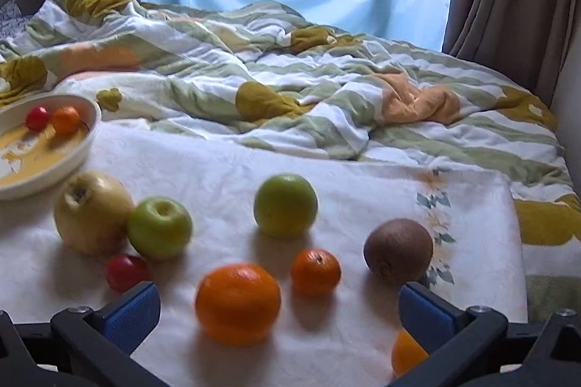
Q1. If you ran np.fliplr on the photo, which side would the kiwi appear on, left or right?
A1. Left.

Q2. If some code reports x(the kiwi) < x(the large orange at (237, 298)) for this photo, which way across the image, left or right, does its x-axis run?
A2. Left.

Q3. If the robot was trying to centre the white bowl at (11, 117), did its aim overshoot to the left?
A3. No.

